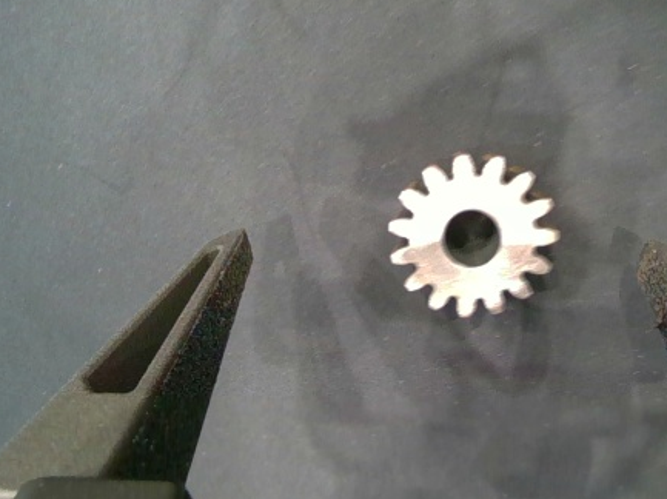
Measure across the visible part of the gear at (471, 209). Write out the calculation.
True size: about 3.7 cm
Edges: (466, 154), (480, 299)
Size in the image = sqrt((480 - 466)^2 + (299 - 154)^2) = 146 px
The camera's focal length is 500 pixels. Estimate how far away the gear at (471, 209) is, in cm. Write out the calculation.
Depth = focal length * true size / size in the image = 500 * 3.7 / 146 = 12.7 cm
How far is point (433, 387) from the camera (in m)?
0.166
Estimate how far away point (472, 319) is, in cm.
15.9
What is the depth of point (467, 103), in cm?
14.2
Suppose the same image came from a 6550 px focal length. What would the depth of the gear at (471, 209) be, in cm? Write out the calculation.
Depth = focal length * true size / size in the image = 6550 * 3.7 / 146 = 166.0 cm
